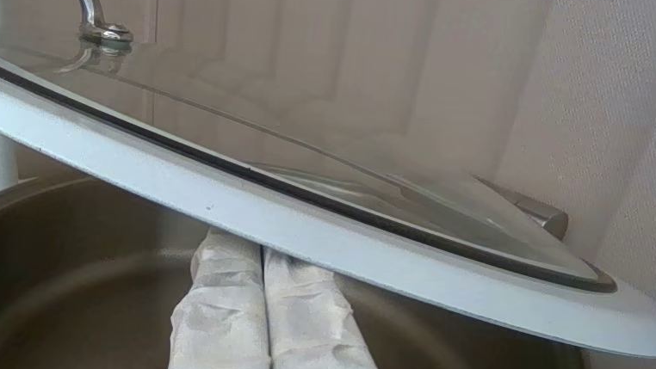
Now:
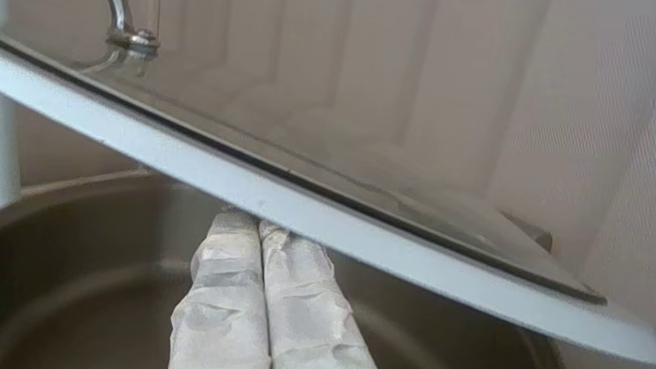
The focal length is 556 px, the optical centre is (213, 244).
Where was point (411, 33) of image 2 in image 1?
[417, 9]
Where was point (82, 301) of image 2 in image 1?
[80, 292]
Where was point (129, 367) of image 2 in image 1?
[129, 359]
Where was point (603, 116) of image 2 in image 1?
[622, 90]
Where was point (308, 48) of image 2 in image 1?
[311, 29]
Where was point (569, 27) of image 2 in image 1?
out of view
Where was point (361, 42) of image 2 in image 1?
[365, 21]
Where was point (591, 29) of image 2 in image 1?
out of view
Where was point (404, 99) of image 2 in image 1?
[410, 79]
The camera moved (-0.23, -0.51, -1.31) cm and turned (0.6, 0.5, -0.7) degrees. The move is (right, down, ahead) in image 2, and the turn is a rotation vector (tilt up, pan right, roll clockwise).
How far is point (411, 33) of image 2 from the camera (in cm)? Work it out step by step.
In image 1: (417, 9)
Lens distortion: small
Without the rotation = (417, 9) rotated by (-0.6, -0.5, 0.7) degrees = (413, 19)
Shift in y = 19 - 33 = -14 px
Pixels from centre = 19 - 244 = -225 px
Depth = (focal length * move down - pixels from centre * move ahead) / shift = (556 * (-0.51) - (-225) * (-1.31)) / (-14) = (-283.56 - 294.75) / (-14) = -578.31 / (-14) = 41.3 cm
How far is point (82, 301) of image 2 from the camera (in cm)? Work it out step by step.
In image 1: (80, 292)
Lens distortion: small
Without the rotation = (80, 292) rotated by (-0.6, -0.5, 0.7) degrees = (74, 296)
Shift in x = 74 - 82 = -8 px, too small to triangulate
Estimated depth ~ 41.2 cm
